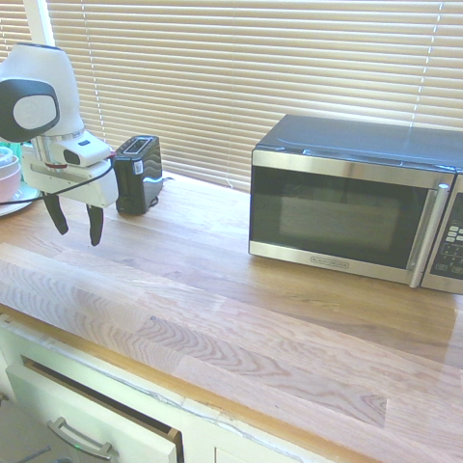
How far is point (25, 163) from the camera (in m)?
0.70
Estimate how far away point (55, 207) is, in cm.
73.4
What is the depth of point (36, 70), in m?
0.55
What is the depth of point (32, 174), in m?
0.70
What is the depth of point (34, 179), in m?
0.71
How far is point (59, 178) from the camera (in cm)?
67.7
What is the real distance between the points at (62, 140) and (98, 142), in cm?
5.9
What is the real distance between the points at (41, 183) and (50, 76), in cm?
21.4
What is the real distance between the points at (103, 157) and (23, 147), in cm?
18.3
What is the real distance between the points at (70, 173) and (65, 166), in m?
0.01
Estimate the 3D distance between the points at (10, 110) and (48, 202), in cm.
25.4
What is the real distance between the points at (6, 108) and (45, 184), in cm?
21.5
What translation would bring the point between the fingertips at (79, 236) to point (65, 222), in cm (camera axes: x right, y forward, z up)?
-3.2, 0.9, 2.9
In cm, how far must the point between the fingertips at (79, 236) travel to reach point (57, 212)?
6.2
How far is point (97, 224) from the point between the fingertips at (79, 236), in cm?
7.1
